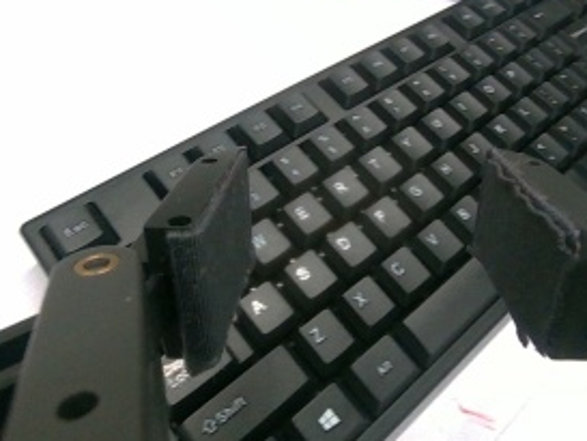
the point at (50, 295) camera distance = 3 in
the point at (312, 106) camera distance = 8 in
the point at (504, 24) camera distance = 9 in
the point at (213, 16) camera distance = 10 in
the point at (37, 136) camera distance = 8 in
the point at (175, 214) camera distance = 3 in
